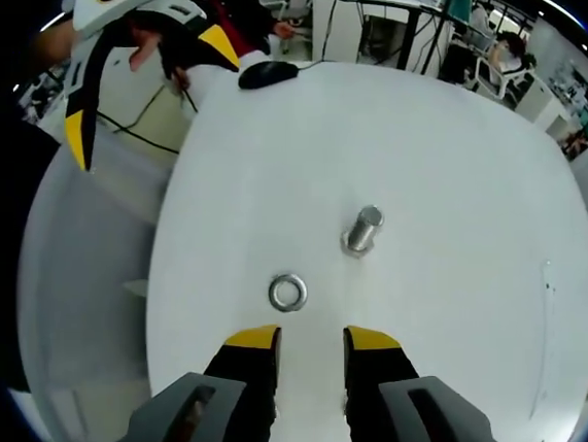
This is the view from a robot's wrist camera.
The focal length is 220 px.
What's the camera's distance to the bolt at column 362, row 229, in centimeters? Just the number.
15.8
Work out how far the surface at column 430, row 321 is from the camera's viewpoint. (Unit: centimeters) Just the number.
17.0
Give me the depth of the surface at column 366, row 147. (Unit: centimeters) Just the number.
25.8
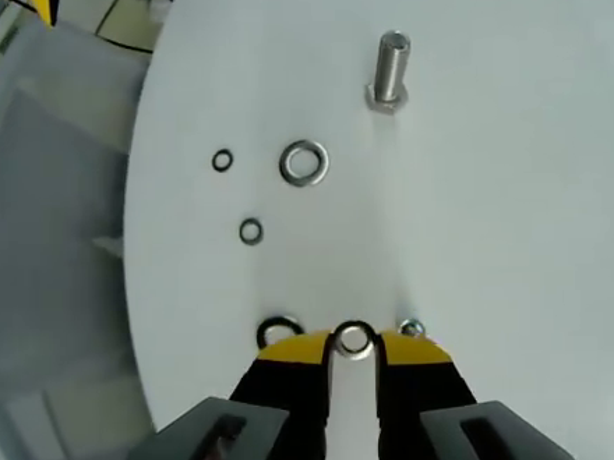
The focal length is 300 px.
What's the camera's distance to the large upright bolt at column 387, row 70, in centimeters? Just the number.
16.3
Work out how far the small washer at column 355, row 340 is from the camera's viewpoint. (Unit: centimeters) Just the number.
12.3
Give me the depth of the surface at column 564, row 303. (Unit: centimeters) Just the number.
16.2
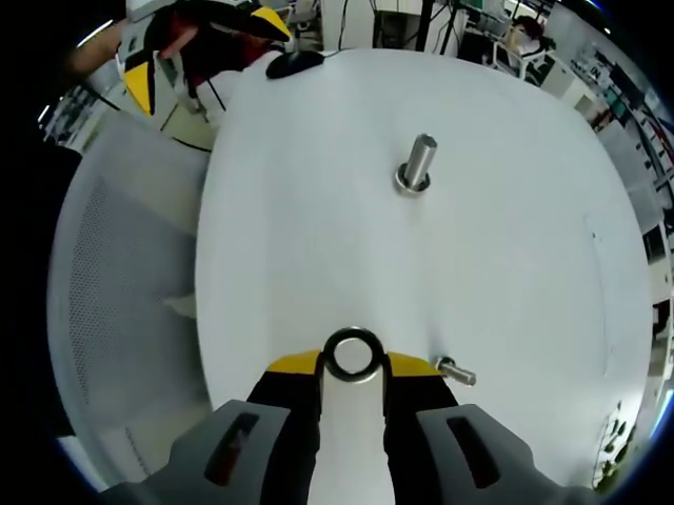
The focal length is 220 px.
What's the camera's distance to the surface at column 380, row 430, in centimeters? Just the number.
15.1
Work out how far the surface at column 492, row 183 is from the camera's viewpoint. (Unit: centimeters) Just the number.
21.5
Give me the depth of the surface at column 172, row 147. (Unit: centimeters) Just the number.
18.8
